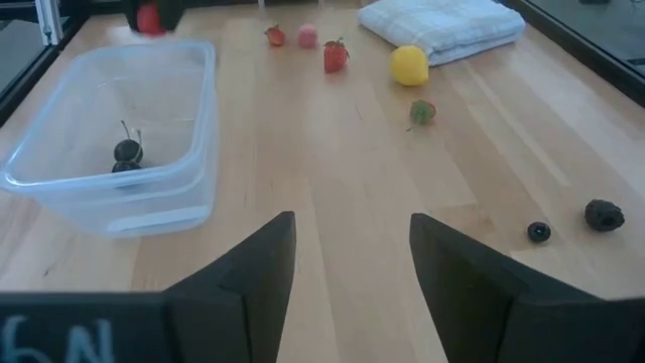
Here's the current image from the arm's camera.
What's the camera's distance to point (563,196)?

Approximately 27.2cm.

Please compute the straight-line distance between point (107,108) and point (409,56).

Around 30.9cm, point to point.

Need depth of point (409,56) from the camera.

Approximately 36.4cm.

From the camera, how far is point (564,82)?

The depth is 38.5cm.

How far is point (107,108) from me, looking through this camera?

Roughly 29.2cm.

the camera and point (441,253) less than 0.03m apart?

Nope.

